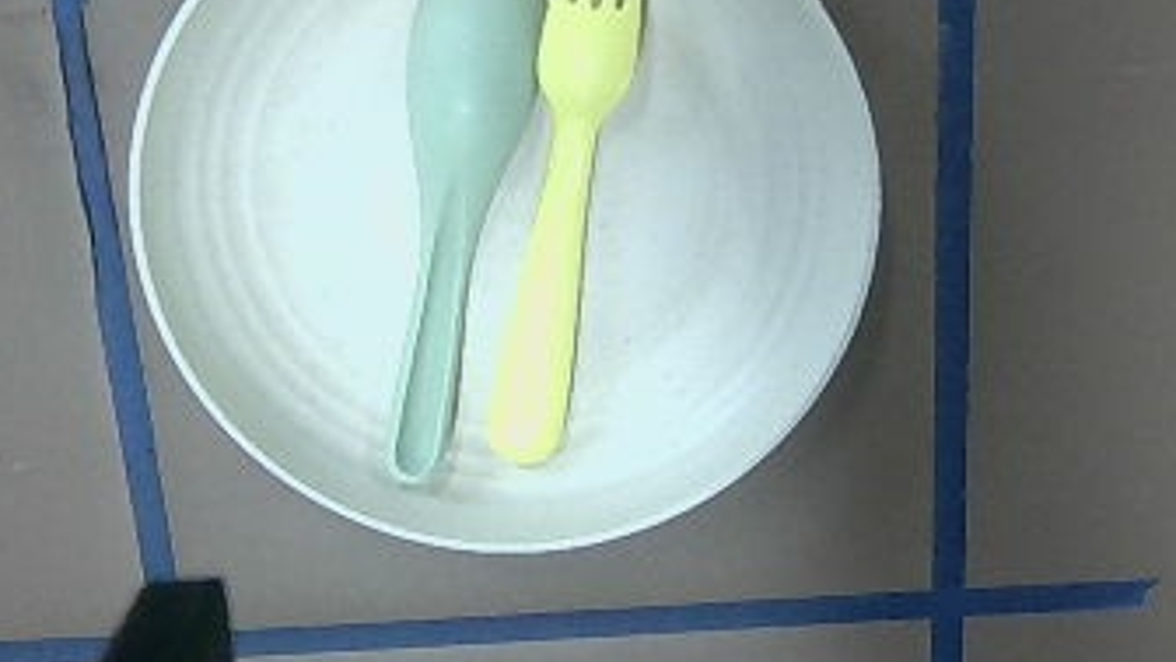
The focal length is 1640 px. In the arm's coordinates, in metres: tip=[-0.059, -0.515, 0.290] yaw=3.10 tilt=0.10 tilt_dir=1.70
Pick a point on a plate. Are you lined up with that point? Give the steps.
Plate: at (278, 229)
Spot straight below the gripper: (648, 32)
Offset right in the image ≈ -0.105 m
Offset up in the image ≈ -0.054 m
Image right, in the arm's axes = (cos(yaw), sin(yaw)) = (cos(3.10), sin(3.10)) = (-0.999, 0.042)
Image up, in the arm's axes = (-sin(yaw), cos(yaw)) = (-0.042, -0.999)
Move = offset right × image right + offset up × image up = -0.105 × (-0.999, 0.042) + (-0.054) × (-0.042, -0.999) = (0.107, 0.050) m
Target = tip + move = (-0.059, -0.515) + (0.107, 0.050) = (0.048, -0.465) m
Length of the move = √(0.107² + 0.050²) = 0.118 m
Lined up (within 0.02 m)? 0.118 ≥ 0.02, so no
